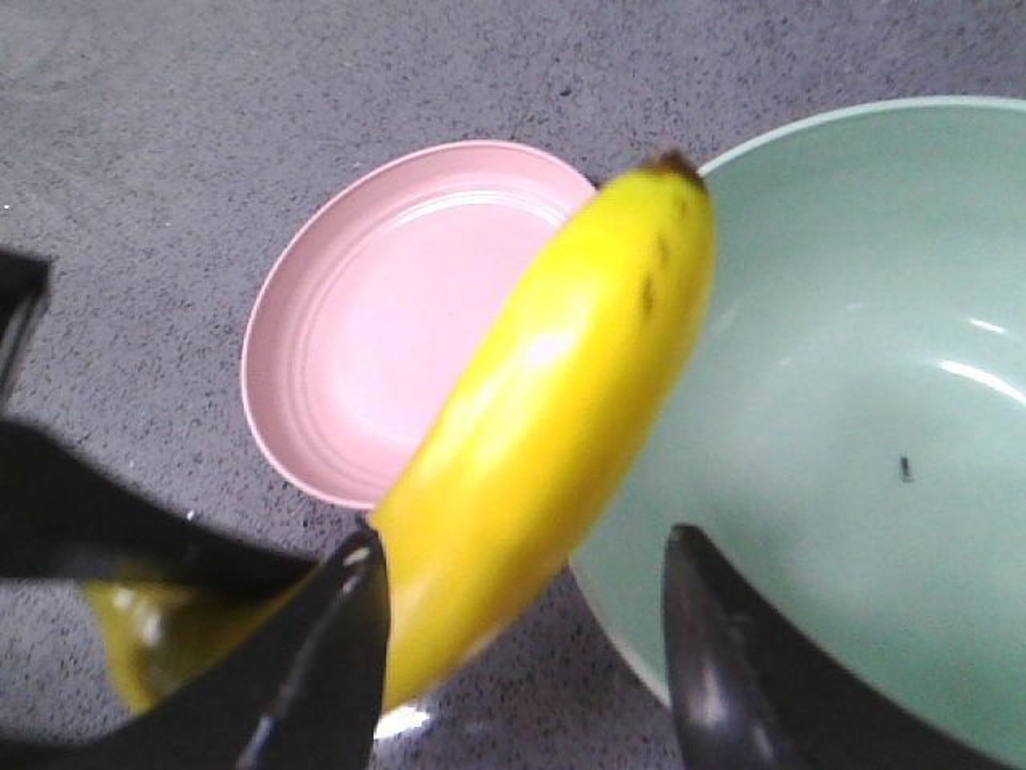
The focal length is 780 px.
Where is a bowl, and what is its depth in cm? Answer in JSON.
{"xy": [379, 300], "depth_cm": 40.5}
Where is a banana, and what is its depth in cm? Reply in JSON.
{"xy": [539, 429], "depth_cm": 13.9}
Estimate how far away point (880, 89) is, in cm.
35.9
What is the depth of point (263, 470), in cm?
38.4
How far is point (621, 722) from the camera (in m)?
0.28
